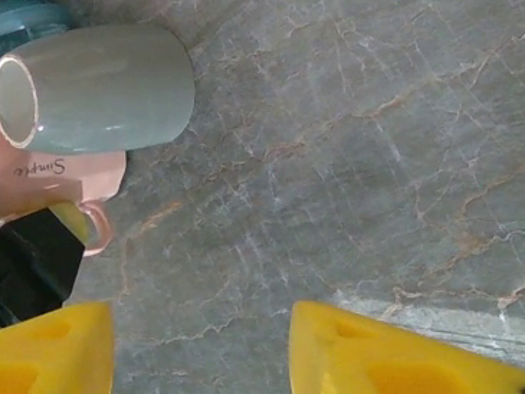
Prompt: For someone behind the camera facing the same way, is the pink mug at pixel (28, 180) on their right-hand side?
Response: no

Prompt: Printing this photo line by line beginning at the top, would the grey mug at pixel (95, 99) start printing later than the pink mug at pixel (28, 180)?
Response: no

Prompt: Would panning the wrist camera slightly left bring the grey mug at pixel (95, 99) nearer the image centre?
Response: yes

